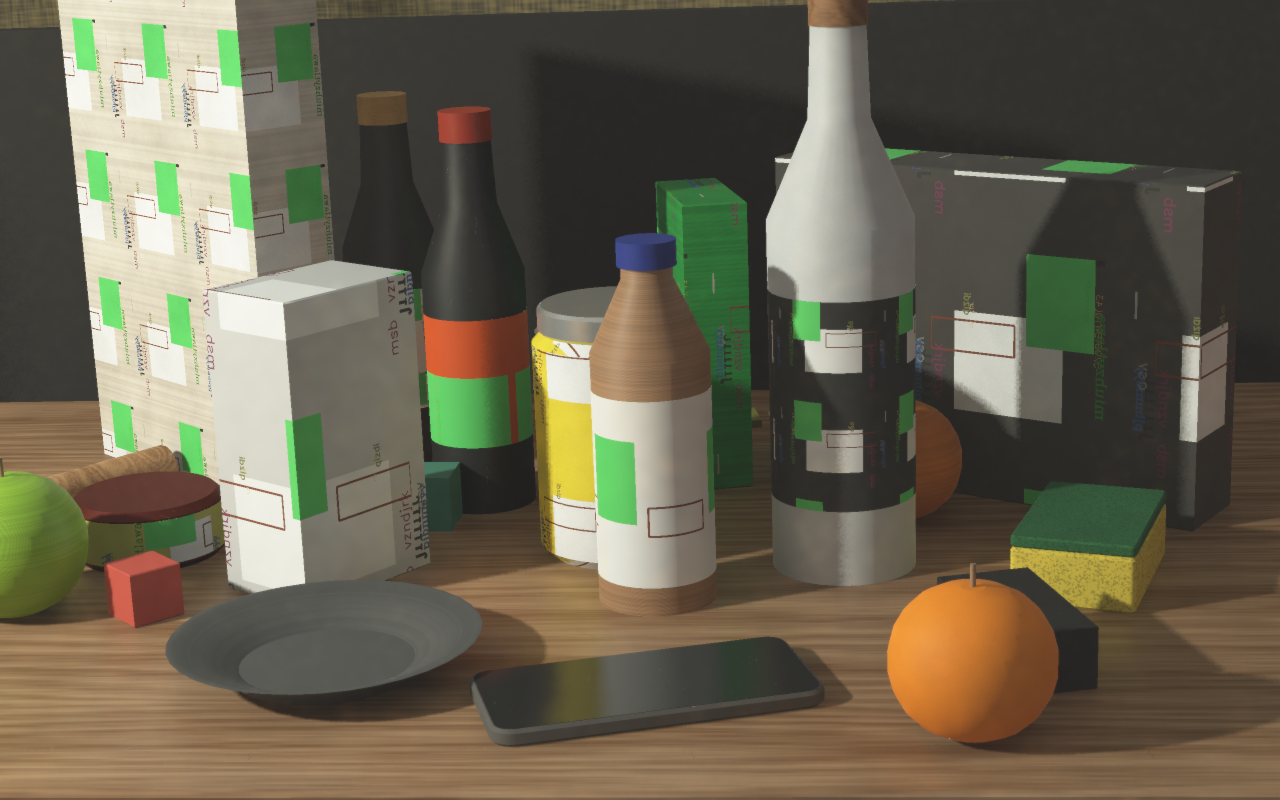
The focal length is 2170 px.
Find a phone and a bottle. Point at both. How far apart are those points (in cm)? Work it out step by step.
Phone: at (642, 691), depth ≈ 97.4 cm
Bottle: at (477, 327), depth ≈ 123.1 cm
Difference across the image ≈ 19.6 cm
Depth difference = 123.1 - 97.4 = 25.7 cm
Total distance = √(difference across the image² + depth difference²) = √(19.6² + 25.7²) = 32.3 cm
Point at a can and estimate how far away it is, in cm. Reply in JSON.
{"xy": [153, 517], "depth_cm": 117.0}
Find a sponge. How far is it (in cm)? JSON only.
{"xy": [1093, 543], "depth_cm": 106.4}
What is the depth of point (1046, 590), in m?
1.019
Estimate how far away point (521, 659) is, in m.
1.039
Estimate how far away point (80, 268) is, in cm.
167.0
